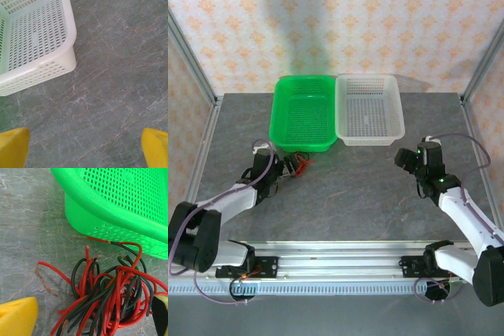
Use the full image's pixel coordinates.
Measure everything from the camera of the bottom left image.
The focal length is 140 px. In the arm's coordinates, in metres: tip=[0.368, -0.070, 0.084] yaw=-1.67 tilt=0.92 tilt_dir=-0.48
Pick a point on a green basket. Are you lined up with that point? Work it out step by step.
Green basket: at (128, 206)
Spot straight below the gripper: (80, 304)
Offset right in the picture ≈ 0.096 m
Offset up in the picture ≈ 0.159 m
Picture right, in the arm's axes = (cos(yaw), sin(yaw)) = (cos(-1.67), sin(-1.67)) = (-0.099, -0.995)
Picture up, in the arm's axes = (-sin(yaw), cos(yaw)) = (0.995, -0.099)
Move = offset right · picture right + offset up · picture up = 0.096 · (-0.099, -0.995) + 0.159 · (0.995, -0.099) = (0.149, -0.111) m
New position = tip + move = (0.368, -0.070) + (0.149, -0.111) = (0.517, -0.181) m
Length of the move = √(0.149² + (-0.111)²) = 0.186 m
Lined up (within 0.02 m)? 0.186 ≥ 0.02, so no
